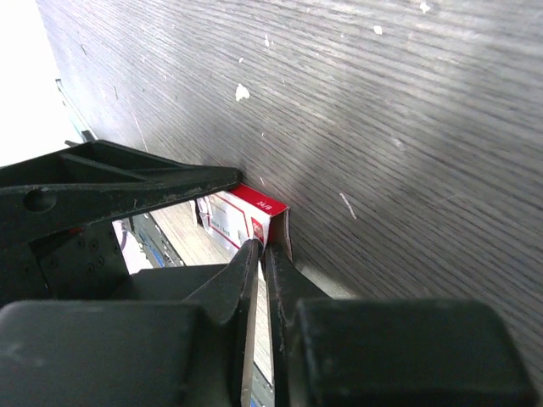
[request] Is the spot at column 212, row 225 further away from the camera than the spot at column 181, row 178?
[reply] yes
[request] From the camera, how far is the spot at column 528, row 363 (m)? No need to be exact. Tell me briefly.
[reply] About 0.03m.
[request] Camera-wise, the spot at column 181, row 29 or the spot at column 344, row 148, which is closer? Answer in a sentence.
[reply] I'd say the spot at column 344, row 148.
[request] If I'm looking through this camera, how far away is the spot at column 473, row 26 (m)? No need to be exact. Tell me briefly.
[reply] Estimated at 0.06m.
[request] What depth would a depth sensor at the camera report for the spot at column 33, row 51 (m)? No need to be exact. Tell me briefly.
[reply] Maybe 0.59m.
